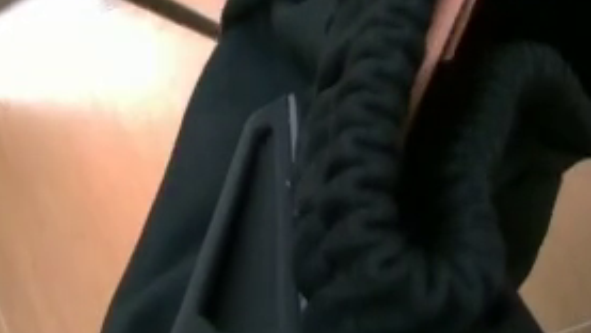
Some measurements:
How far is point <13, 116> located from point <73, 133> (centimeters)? 13.5 centimeters
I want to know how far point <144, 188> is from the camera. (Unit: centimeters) 127.8 centimeters
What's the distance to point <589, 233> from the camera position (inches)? 43.3 inches
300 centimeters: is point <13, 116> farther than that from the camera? no
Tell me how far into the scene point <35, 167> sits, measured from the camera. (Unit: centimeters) 133.0 centimeters
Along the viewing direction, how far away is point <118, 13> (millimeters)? 1280 millimeters
